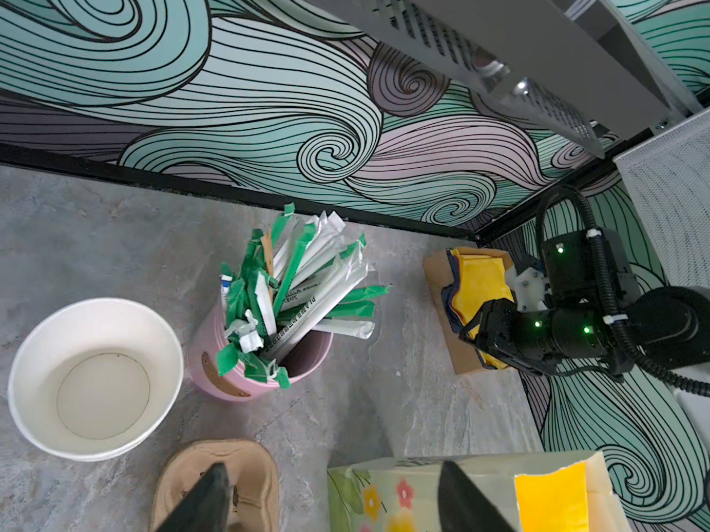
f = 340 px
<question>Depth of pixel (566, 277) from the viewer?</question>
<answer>391 millimetres or so.</answer>
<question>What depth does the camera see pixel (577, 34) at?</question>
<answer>Around 232 millimetres.</answer>
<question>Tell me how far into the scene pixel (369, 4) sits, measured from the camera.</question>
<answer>About 203 millimetres from the camera.</answer>
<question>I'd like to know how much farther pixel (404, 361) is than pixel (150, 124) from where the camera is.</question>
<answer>Around 149 millimetres deeper.</answer>
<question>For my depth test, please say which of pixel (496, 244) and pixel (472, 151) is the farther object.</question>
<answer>That would be pixel (496, 244).</answer>
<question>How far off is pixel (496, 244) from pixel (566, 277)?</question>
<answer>Roughly 474 millimetres in a straight line.</answer>
